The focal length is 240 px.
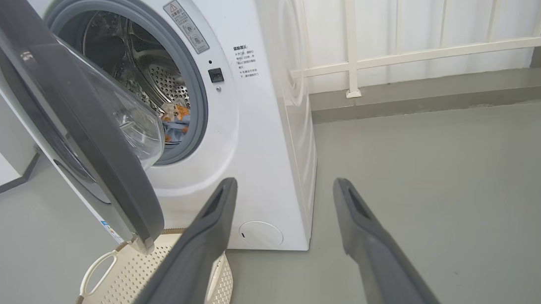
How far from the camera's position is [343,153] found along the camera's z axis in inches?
36.41

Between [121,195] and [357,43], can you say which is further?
[357,43]

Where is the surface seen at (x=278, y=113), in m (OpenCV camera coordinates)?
(0.013, -0.062, 0.385)

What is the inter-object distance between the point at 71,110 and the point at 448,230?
703mm

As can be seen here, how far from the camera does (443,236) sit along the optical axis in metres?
0.538

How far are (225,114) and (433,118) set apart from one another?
0.974 meters

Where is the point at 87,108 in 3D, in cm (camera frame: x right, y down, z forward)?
(-14.5, -3.4, 19.2)

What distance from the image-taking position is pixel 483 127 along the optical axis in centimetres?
86.4

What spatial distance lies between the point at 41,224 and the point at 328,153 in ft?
3.794

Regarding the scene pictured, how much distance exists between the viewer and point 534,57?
0.970 metres

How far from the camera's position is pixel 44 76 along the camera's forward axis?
17.0 cm

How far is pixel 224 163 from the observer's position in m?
0.484

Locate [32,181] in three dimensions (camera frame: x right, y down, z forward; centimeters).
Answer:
(-132.8, 16.5, 134.6)

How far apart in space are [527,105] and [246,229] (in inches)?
48.29

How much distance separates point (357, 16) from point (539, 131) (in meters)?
0.774

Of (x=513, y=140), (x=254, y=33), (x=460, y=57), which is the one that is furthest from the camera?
(x=460, y=57)

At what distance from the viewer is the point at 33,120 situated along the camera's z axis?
1.478 ft

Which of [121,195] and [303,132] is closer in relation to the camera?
[121,195]

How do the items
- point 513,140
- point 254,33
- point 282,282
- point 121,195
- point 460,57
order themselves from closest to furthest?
point 121,195
point 254,33
point 282,282
point 513,140
point 460,57

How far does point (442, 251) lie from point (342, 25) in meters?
0.899

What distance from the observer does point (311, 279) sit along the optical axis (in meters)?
0.529

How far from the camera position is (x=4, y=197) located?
1.240 metres

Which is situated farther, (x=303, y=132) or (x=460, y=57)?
(x=460, y=57)
